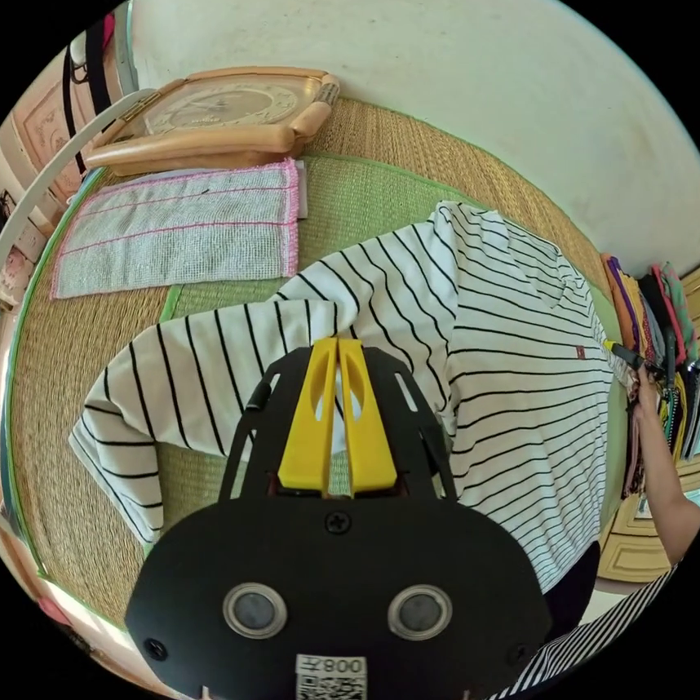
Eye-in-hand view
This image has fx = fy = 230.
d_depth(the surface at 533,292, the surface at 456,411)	10 centimeters
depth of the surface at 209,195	22 centimeters
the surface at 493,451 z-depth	25 centimeters
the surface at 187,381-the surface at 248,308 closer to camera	the surface at 187,381
